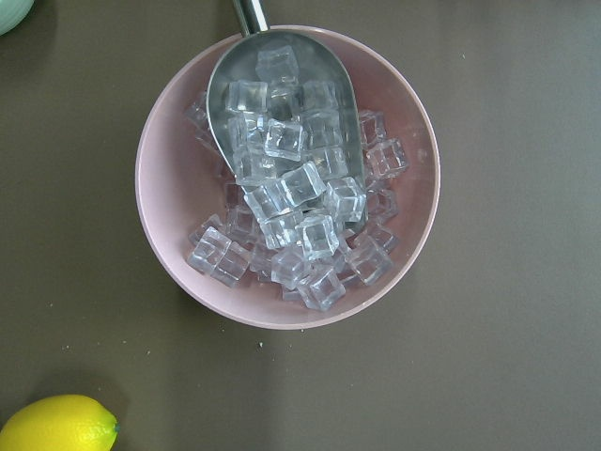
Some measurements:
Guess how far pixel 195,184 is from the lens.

About 34.6 cm

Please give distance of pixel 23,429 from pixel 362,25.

About 42.8 cm

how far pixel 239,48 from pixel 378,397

About 29.3 cm

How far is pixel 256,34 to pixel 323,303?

About 17.8 cm

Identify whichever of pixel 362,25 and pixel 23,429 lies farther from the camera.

Pixel 362,25

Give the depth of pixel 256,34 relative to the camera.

About 26.6 cm

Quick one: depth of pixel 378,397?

About 36.7 cm

